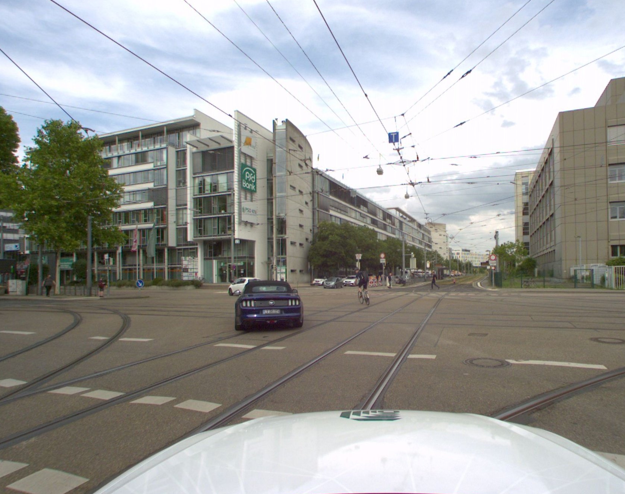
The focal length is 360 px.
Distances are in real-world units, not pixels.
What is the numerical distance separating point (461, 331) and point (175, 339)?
7.29m

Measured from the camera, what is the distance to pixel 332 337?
874 cm

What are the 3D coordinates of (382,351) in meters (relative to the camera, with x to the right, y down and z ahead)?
(1.40, 2.04, 6.93)

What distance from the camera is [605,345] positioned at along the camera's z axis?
6.50 m

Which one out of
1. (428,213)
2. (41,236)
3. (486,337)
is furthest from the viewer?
(41,236)

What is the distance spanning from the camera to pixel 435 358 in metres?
6.05

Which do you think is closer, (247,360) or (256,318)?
(247,360)

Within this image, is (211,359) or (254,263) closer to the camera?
(211,359)

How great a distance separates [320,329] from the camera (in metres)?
10.1

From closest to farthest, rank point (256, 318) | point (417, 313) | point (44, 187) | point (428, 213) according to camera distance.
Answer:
1. point (256, 318)
2. point (417, 313)
3. point (428, 213)
4. point (44, 187)

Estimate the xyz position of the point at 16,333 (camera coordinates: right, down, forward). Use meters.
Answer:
(-8.33, 2.48, 11.65)

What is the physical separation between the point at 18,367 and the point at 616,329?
1321 cm

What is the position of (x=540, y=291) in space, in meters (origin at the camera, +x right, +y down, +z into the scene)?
(18.22, 3.42, 26.47)

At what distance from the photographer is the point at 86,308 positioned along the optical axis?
20.8 metres

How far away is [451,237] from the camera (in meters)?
39.3

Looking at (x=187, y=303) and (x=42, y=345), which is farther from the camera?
(x=187, y=303)

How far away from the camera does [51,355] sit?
317 inches

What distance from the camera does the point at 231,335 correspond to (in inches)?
380

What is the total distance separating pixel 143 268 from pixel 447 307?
59863 millimetres

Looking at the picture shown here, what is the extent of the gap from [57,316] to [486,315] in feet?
56.3

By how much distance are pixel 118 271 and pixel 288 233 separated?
31769mm

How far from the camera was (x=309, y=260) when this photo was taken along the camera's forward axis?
60771 millimetres

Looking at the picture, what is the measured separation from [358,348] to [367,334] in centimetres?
181
